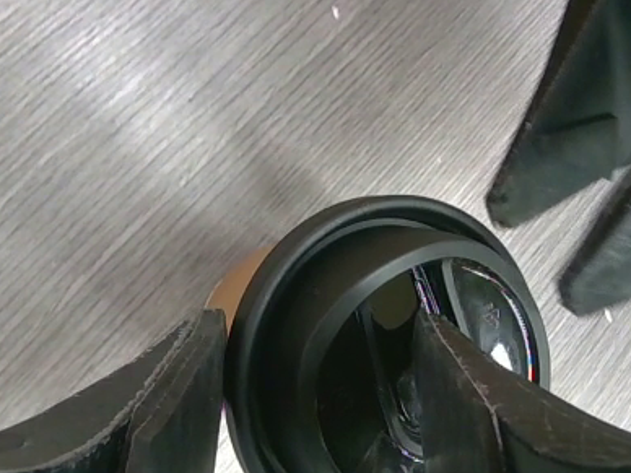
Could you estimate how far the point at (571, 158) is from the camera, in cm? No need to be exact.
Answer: approximately 18 cm
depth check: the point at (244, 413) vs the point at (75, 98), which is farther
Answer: the point at (75, 98)
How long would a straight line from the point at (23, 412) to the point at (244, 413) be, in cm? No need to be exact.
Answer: approximately 11 cm
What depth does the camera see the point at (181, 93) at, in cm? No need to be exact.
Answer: approximately 23 cm
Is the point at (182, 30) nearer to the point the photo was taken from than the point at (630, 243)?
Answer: no
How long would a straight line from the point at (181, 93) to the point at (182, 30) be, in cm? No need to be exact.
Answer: approximately 2 cm
